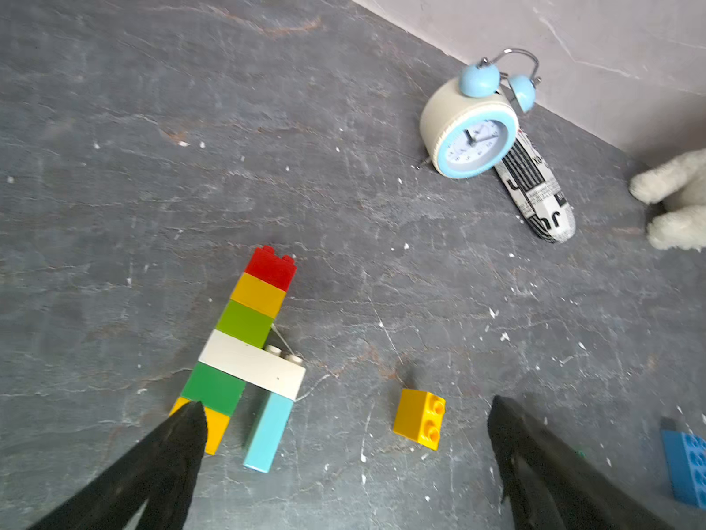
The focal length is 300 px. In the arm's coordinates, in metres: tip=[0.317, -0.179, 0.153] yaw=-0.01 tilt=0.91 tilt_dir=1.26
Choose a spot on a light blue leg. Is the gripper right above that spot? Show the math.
Light blue leg: at (270, 431)
Where the gripper would land: (288, 403)
Gap right in the picture ~ -0.010 m
Gap up in the picture ~ -0.014 m
Picture right, in the arm's axes = (cos(yaw), sin(yaw)) = (cos(-0.01), sin(-0.01)) = (1.000, -0.010)
Picture up, in the arm's axes = (-sin(yaw), cos(yaw)) = (0.010, 1.000)
Move = gap right * picture right + gap up * picture up = -0.010 * (1.000, -0.010) + (-0.014) * (0.010, 1.000) = (-0.010, -0.014) m
Target = tip + move = (0.317, -0.179) + (-0.010, -0.014) = (0.307, -0.193) m
Distance to move = sqrt((-0.010)**2 + (-0.014)**2) = 0.017 m
Lined up (within 0.02 m)? 0.017 < 0.02, so yes
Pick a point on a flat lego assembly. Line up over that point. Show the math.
Flat lego assembly: at (246, 348)
Where the gripper would land: (288, 403)
Gap right in the picture ~ -0.028 m
Gap up in the picture ~ 0.030 m
Picture right, in the arm's axes = (cos(yaw), sin(yaw)) = (cos(-0.01), sin(-0.01)) = (1.000, -0.010)
Picture up, in the arm's axes = (-sin(yaw), cos(yaw)) = (0.010, 1.000)
Move = gap right * picture right + gap up * picture up = -0.028 * (1.000, -0.010) + 0.030 * (0.010, 1.000) = (-0.028, 0.030) m
Target = tip + move = (0.317, -0.179) + (-0.028, 0.030) = (0.289, -0.149) m
Distance to move = sqrt((-0.028)**2 + 0.030**2) = 0.041 m
Lined up already (within 0.02 m)? 0.041 >= 0.02, so no
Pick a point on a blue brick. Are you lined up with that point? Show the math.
Blue brick: at (692, 470)
Where the gripper would land: (288, 403)
Gap right in the picture ~ 0.421 m
Gap up in the picture ~ -0.068 m
Picture right, in the arm's axes = (cos(yaw), sin(yaw)) = (cos(-0.01), sin(-0.01)) = (1.000, -0.010)
Picture up, in the arm's axes = (-sin(yaw), cos(yaw)) = (0.010, 1.000)
Move = gap right * picture right + gap up * picture up = 0.421 * (1.000, -0.010) + (-0.068) * (0.010, 1.000) = (0.420, -0.072) m
Target = tip + move = (0.317, -0.179) + (0.420, -0.072) = (0.737, -0.251) m
Distance to move = sqrt(0.420**2 + (-0.072)**2) = 0.426 m
Lined up (within 0.02 m)? 0.426 >= 0.02, so no
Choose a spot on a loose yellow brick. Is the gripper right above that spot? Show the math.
Loose yellow brick: at (420, 418)
Where the gripper would land: (288, 403)
Gap right in the picture ~ 0.093 m
Gap up in the picture ~ -0.011 m
Picture right, in the arm's axes = (cos(yaw), sin(yaw)) = (cos(-0.01), sin(-0.01)) = (1.000, -0.010)
Picture up, in the arm's axes = (-sin(yaw), cos(yaw)) = (0.010, 1.000)
Move = gap right * picture right + gap up * picture up = 0.093 * (1.000, -0.010) + (-0.011) * (0.010, 1.000) = (0.093, -0.012) m
Target = tip + move = (0.317, -0.179) + (0.093, -0.012) = (0.410, -0.191) m
Distance to move = sqrt(0.093**2 + (-0.012)**2) = 0.094 m
Lined up (within 0.02 m)? 0.094 >= 0.02, so no
